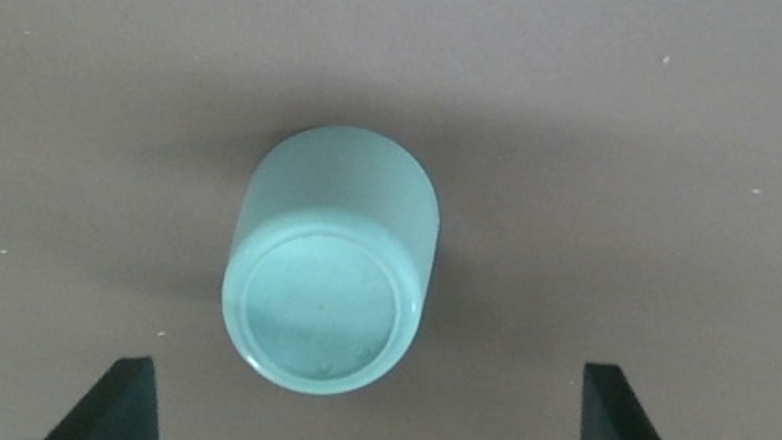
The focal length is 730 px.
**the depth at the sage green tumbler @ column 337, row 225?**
The sage green tumbler @ column 337, row 225 has a depth from the camera of 197mm.

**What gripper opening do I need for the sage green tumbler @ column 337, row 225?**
The span of the sage green tumbler @ column 337, row 225 from edge to edge is 56mm.

